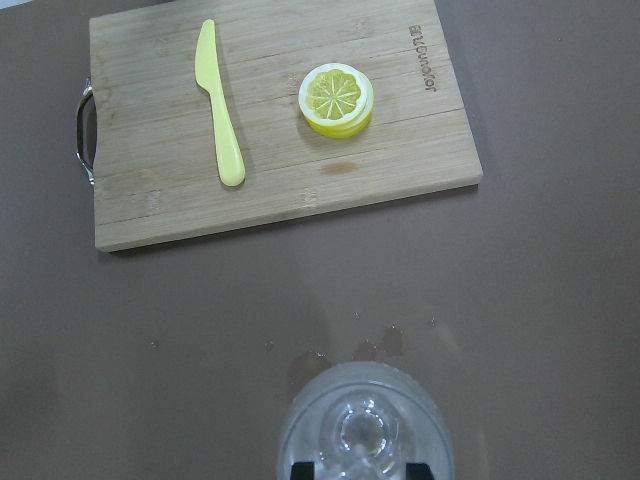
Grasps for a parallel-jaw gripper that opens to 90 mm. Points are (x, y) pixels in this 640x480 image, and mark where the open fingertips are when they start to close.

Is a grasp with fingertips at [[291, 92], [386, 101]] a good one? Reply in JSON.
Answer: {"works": true}

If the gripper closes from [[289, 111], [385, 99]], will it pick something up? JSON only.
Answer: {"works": true}

